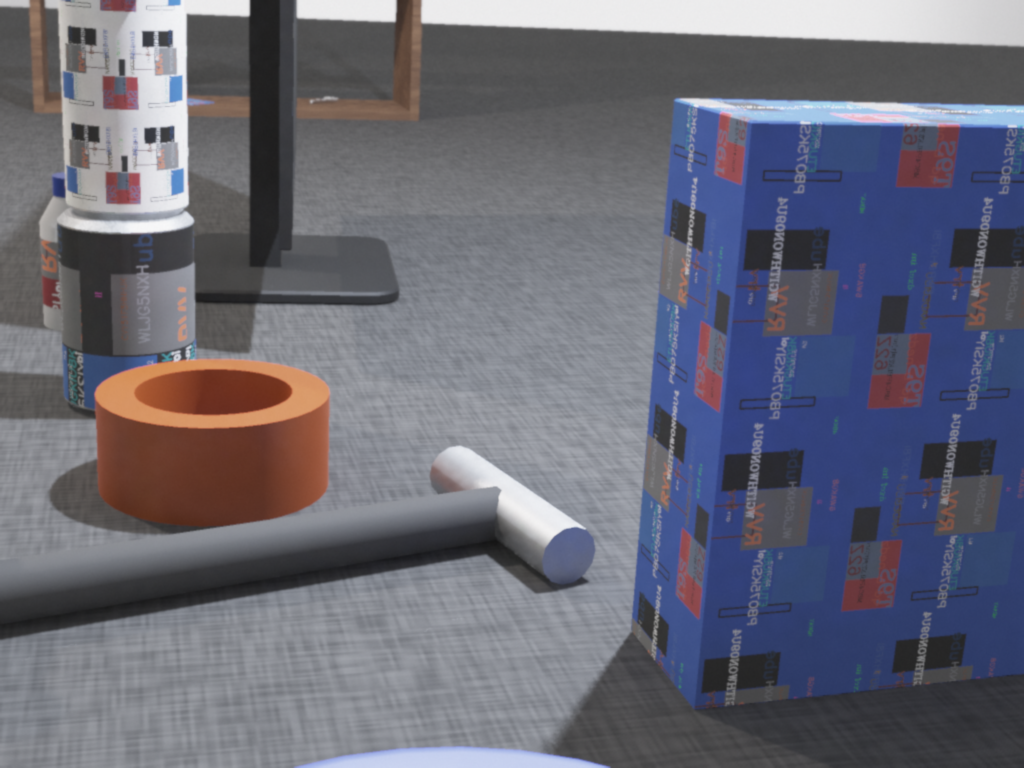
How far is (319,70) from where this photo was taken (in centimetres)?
299.8

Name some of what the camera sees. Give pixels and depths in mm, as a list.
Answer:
- monitor (310, 256): 1190 mm
- can (123, 298): 781 mm

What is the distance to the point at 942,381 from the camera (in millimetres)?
511

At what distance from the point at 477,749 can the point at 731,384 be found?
0.484ft

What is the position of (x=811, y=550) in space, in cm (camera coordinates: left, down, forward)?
(-10.8, 6.0, 51.7)

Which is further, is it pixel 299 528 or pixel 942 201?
pixel 299 528

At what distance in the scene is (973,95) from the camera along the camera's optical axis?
10.617ft

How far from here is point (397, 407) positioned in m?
0.847

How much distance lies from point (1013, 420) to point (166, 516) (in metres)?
0.372

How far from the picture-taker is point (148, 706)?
0.506m

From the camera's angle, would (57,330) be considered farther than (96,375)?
Yes

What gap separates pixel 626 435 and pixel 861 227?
34.9cm

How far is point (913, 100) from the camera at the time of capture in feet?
9.947

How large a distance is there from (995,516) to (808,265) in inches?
5.19

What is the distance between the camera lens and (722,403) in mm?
490

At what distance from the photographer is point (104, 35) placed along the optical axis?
749 millimetres

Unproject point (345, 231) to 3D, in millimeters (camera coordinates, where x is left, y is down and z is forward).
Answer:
(157, -144, 1352)

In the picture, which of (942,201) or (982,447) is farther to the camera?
(982,447)
